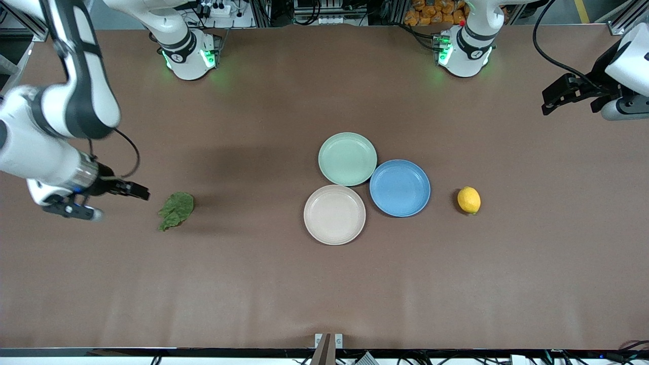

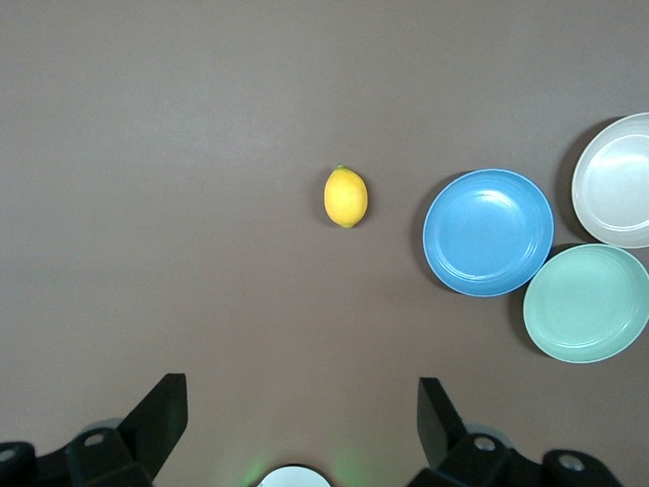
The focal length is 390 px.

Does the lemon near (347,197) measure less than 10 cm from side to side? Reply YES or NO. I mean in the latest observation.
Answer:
YES
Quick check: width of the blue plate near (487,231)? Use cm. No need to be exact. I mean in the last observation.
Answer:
20 cm
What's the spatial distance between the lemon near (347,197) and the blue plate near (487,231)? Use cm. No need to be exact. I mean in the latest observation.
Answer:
23 cm
